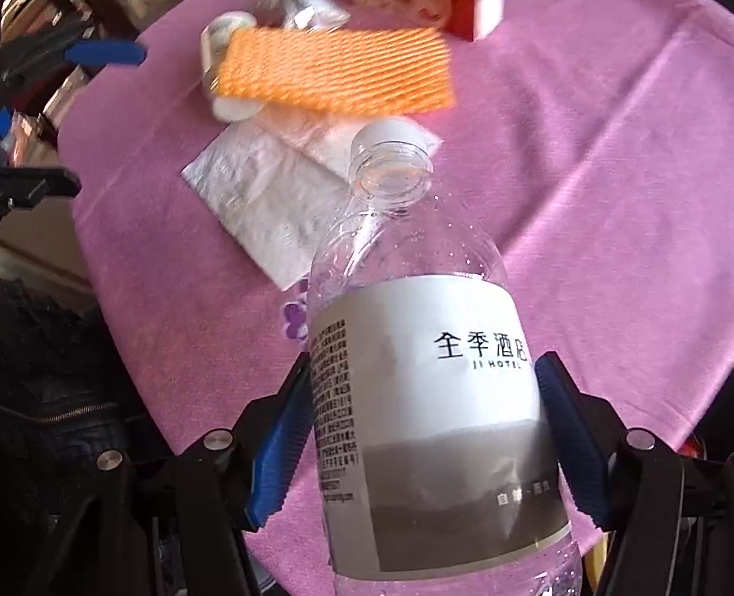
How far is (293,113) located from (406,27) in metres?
0.112

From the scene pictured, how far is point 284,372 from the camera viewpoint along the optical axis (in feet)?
0.671

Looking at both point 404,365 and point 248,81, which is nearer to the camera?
point 404,365

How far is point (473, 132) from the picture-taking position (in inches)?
8.50

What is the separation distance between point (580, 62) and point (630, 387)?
0.221 metres

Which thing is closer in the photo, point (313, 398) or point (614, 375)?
point (313, 398)

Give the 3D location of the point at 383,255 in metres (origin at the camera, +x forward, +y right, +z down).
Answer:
(0.110, 0.005, -0.012)

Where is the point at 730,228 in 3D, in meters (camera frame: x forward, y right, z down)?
(0.168, 0.225, -0.039)

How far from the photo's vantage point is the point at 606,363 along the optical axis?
0.566 feet

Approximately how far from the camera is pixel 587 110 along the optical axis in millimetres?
205

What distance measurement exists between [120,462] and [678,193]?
0.287m

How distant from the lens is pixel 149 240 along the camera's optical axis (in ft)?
0.799

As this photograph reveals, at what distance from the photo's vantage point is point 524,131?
0.210 meters

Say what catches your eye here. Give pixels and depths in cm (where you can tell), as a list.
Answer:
- table (651, 160): 18.9 cm
- clear bottle (426, 419)

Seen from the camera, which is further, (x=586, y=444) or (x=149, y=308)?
(x=149, y=308)

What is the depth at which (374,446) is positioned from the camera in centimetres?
8.5

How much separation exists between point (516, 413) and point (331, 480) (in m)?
0.048

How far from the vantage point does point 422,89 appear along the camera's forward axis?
0.211 meters
